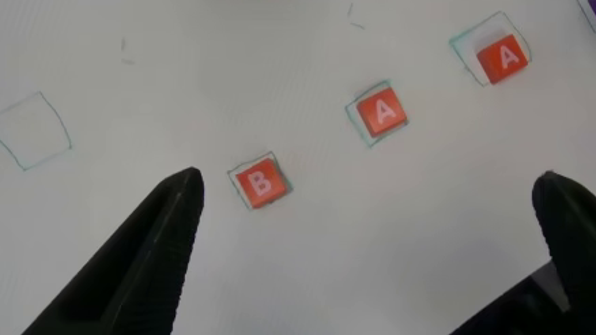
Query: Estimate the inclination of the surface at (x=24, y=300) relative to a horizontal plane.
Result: 0°
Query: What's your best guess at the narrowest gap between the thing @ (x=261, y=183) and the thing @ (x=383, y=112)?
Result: 7.8cm
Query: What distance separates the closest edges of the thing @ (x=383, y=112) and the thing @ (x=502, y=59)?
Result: 8.3cm
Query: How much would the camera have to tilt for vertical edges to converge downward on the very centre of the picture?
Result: 5°
